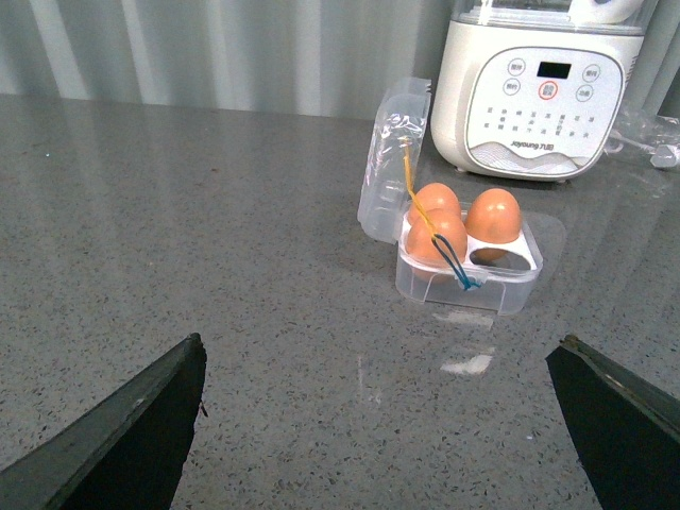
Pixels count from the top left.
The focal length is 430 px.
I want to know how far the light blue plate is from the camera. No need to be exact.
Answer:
I can't tell, because I don't see any light blue plate.
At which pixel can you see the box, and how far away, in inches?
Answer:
(468, 288), 11 inches
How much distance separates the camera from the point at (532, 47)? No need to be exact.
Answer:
17 inches
